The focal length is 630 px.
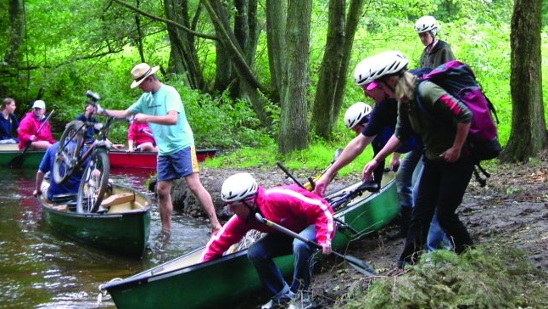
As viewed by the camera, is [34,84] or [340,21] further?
[34,84]

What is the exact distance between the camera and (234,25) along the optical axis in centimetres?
1990

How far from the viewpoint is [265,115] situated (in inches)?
632

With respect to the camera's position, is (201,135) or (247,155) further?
(201,135)

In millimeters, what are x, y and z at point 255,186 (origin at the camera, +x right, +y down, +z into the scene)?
(-142, 248, 4907)

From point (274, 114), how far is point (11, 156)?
636cm

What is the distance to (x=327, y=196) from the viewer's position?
22.1ft

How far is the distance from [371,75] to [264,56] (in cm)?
1781

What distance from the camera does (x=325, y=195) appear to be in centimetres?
721

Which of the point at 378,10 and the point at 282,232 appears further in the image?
the point at 378,10

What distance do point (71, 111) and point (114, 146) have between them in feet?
17.0

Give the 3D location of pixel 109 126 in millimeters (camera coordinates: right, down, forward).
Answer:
(-2050, -355, 7872)

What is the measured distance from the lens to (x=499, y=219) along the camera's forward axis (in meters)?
6.27

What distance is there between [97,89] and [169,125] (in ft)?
39.2

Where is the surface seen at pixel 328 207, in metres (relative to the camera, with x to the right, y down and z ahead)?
(0.44, 0.42, 5.05)

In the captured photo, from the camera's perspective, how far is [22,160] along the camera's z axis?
15.0m

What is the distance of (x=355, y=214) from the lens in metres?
6.30

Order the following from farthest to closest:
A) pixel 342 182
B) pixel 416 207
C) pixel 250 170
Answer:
pixel 250 170 → pixel 342 182 → pixel 416 207

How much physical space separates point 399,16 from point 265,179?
12115 mm

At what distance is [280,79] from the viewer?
48.9 ft

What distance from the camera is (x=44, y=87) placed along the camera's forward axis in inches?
789

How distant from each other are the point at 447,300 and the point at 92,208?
562 cm

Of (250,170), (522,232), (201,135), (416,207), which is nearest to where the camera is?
(416,207)
